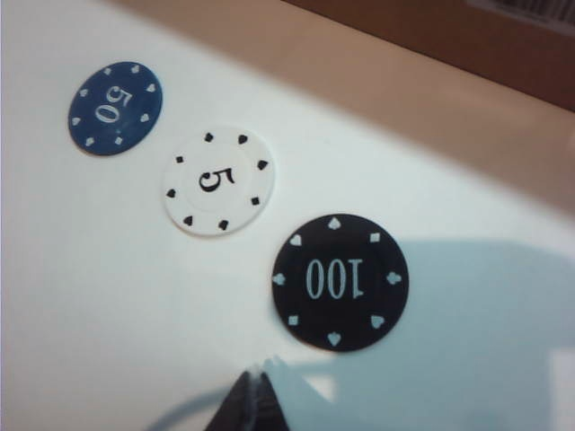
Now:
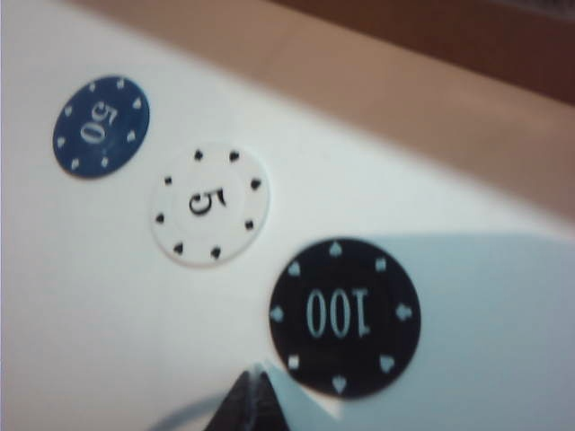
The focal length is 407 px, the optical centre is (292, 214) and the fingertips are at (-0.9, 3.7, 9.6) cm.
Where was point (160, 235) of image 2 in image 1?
[171, 208]
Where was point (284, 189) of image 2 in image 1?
[289, 170]
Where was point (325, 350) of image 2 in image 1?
[322, 310]
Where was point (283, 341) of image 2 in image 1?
[284, 303]
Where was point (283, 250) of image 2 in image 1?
[286, 225]
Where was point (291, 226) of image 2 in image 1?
[294, 203]
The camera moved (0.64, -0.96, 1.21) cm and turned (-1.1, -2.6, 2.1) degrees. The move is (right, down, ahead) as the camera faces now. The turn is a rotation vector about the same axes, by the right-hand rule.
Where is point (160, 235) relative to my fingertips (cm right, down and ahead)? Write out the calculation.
Match in image 1: (171, 208)
Lens distortion: small
Corrected for the turn = (171, 208) rotated by (1.1, 2.6, -2.1) degrees = (191, 204)
Disparity in x = 191 - 160 = 31 px
Pixels from centre = 191 - 292 = -101 px
Depth = (focal length · move right - pixels from centre · move ahead) / disparity = (407 · 0.64 - (-101) · 1.21) / 31 = (260.48 - (-122.21)) / 31 = 382.69 / 31 = 12.3 cm
Right of the camera = (x - centre x) · depth / focal length = (160 - 292) · 12.3 / 407 = -4.0 cm
Down from the camera = (y - centre y) · depth / focal length = (235 - 214) · 12.3 / 407 = 0.6 cm
From the fingertips = (right, down, depth) - fingertips = (-4.0, 0.6, 12.3) - (-0.9, 3.7, 9.6) = (-3.1, -3.1, 2.7) cm
Would the fingertips close on that exact spot? no
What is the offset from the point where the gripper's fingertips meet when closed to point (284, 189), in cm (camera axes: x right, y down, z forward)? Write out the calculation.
Match in image 1: (289, 170)
Lens distortion: small
Corrected for the turn = (289, 170) rotated by (1.1, 2.6, -2.1) degrees = (306, 162)
Disparity in y = 162 - 189 = -27 px
Pixels from centre = 162 - 214 = -52 px
Depth = (focal length · move down - pixels from centre · move ahead) / disparity = (407 · (-0.96) - (-52) · 1.21) / (-27) = (-390.72 - (-62.92)) / (-27) = -327.8 / (-27) = 12.1 cm
Right of the camera = (x - centre x) · depth / focal length = (284 - 292) · 12.1 / 407 = -0.2 cm
Down from the camera = (y - centre y) · depth / focal length = (189 - 214) · 12.1 / 407 = -0.7 cm
From the fingertips = (right, down, depth) - fingertips = (-0.2, -0.7, 12.1) - (-0.9, 3.7, 9.6) = (0.7, -4.4, 2.5) cm
Would the fingertips close on that exact spot? no
